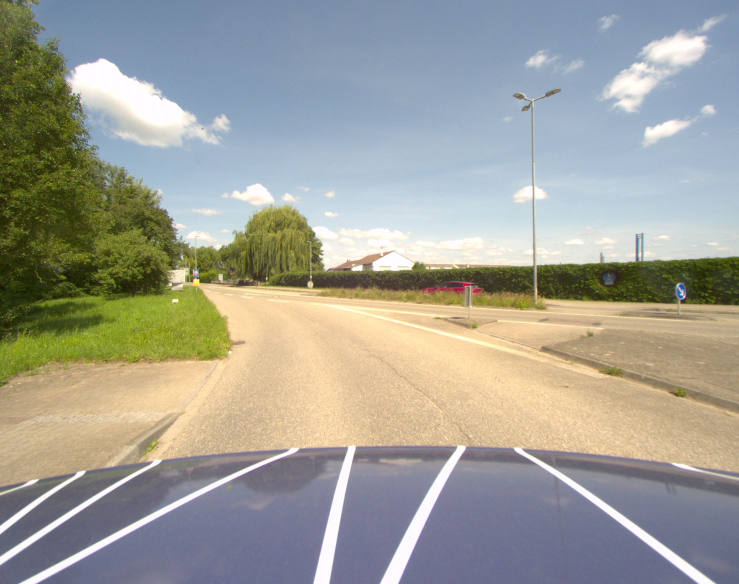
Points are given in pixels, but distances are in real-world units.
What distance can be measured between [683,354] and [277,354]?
8565mm

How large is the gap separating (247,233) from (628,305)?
60.8 meters

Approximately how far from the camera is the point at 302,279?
50.0 meters

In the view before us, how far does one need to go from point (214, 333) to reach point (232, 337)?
0.53m

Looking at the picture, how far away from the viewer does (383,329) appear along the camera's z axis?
440 inches

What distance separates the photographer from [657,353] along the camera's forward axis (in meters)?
7.07

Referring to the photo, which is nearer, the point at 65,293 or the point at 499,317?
the point at 499,317

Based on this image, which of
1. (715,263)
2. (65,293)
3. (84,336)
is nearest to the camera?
(84,336)

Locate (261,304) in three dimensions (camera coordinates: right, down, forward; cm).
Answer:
(-704, 82, 2049)

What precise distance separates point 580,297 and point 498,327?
14267mm

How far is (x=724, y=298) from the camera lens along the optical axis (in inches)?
717

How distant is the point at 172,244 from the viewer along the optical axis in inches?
1526

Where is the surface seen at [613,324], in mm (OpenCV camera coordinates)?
(8856, 1162, 12406)

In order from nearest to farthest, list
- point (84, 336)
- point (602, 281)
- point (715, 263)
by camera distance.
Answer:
point (84, 336), point (715, 263), point (602, 281)

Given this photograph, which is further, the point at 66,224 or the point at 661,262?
the point at 661,262

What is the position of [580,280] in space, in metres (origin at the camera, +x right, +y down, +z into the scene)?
(13.82, -0.80, 22.22)

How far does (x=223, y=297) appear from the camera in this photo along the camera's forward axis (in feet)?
93.4

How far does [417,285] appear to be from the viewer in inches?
1232

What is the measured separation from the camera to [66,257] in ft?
31.1

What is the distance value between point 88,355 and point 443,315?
12.5 meters

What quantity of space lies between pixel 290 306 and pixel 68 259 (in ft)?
36.5

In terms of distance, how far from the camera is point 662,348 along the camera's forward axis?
7536 mm

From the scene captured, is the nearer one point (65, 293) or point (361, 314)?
point (361, 314)
